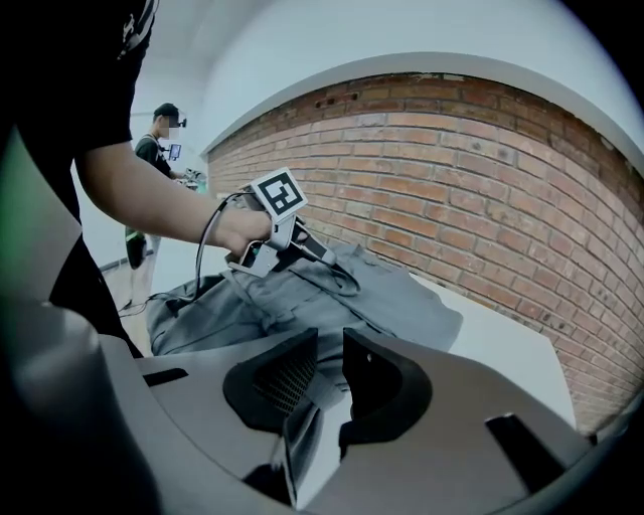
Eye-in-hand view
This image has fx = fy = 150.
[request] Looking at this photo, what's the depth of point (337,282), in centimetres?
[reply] 34.4 cm
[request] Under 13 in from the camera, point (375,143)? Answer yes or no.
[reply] no
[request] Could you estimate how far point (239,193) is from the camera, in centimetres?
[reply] 19.6 cm
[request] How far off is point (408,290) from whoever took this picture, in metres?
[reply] 0.350 m
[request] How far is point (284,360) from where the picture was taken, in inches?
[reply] 2.7 in
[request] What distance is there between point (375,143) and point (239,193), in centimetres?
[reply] 51.0 cm
